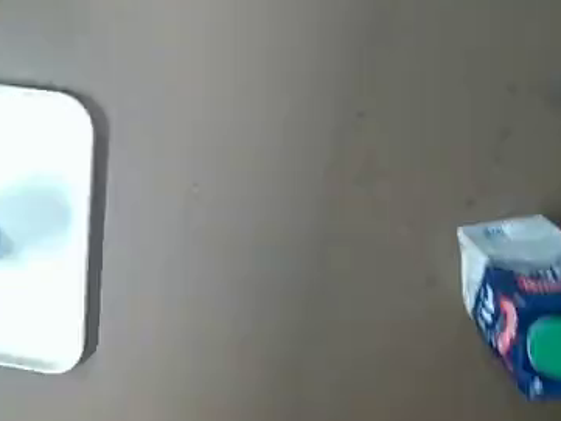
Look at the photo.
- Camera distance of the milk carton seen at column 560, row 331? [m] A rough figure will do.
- That's 0.33 meters.
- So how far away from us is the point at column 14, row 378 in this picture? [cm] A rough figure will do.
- 58 centimeters from the camera.
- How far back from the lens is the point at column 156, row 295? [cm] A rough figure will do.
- Around 56 centimeters.
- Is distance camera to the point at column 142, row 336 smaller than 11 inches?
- no
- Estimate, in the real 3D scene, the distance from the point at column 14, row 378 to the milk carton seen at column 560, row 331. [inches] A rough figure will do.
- roughly 20 inches
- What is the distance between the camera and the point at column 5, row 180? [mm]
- Roughly 555 millimeters from the viewpoint.
